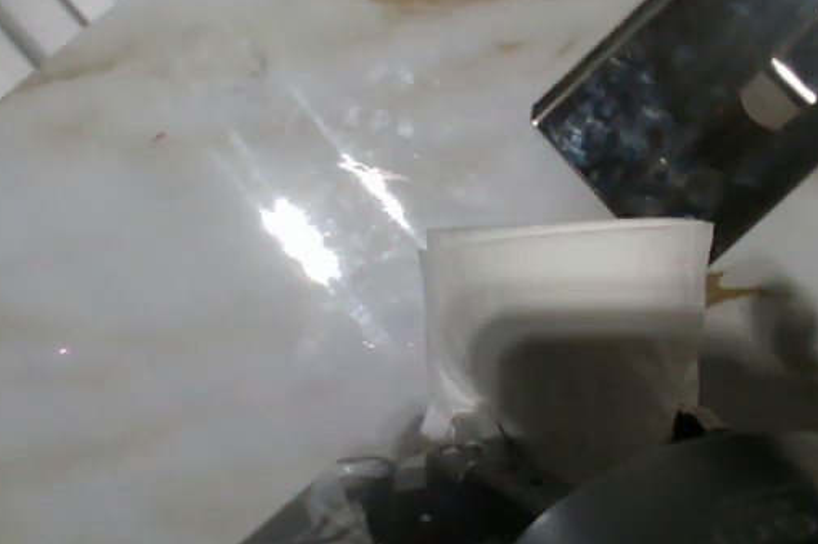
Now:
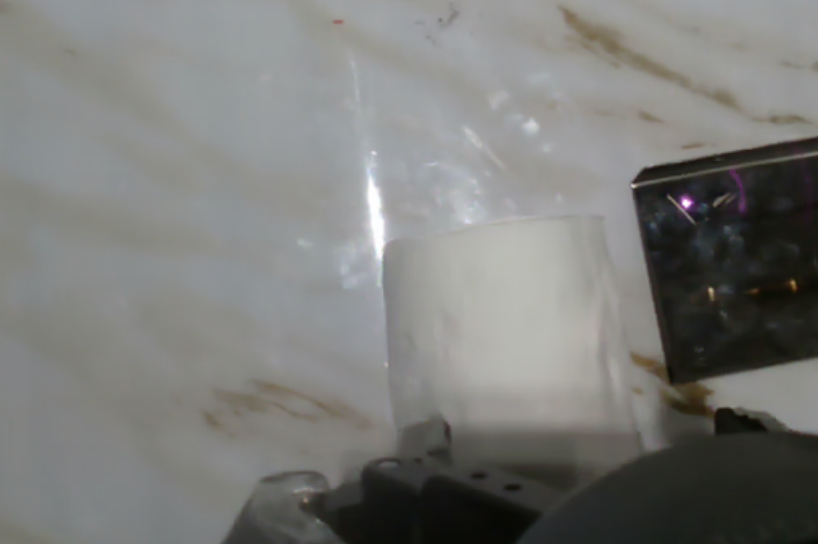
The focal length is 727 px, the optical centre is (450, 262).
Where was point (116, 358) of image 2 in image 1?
[150, 503]
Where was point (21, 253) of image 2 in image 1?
[20, 436]
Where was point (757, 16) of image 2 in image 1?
out of view
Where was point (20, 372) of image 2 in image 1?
out of view
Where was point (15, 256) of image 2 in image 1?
[15, 441]
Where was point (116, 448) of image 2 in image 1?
out of view
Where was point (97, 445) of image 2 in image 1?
out of view
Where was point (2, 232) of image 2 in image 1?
out of view
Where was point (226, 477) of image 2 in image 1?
out of view
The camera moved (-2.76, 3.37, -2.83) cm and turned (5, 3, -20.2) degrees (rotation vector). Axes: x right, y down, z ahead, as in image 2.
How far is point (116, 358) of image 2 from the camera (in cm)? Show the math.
In image 1: (150, 503)
Lens distortion: small
Corrected for the turn = (150, 503) rotated by (-5, -3, 20.2) degrees = (16, 448)
Disparity in x = 16 - 116 = -100 px
Pixels from centre = 16 - 450 = -434 px
Depth = (focal length * move right - pixels from centre * move ahead) / disparity = (727 * (-2.76) - (-434) * (-2.83)) / (-100) = (-2006.52 - 1228.22) / (-100) = -3234.74 / (-100) = 32.3 cm
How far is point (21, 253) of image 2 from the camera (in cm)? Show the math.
In image 1: (20, 436)
Lens distortion: small
Corrected for the turn = (20, 436) rotated by (-5, -3, 20.2) degrees = (-87, 334)
Disparity in x = -87 - 21 = -108 px
Pixels from centre = -87 - 450 = -537 px
Depth = (focal length * move right - pixels from centre * move ahead) / disparity = (727 * (-2.76) - (-537) * (-2.83)) / (-108) = (-2006.52 - 1519.71) / (-108) = -3526.23 / (-108) = 32.7 cm
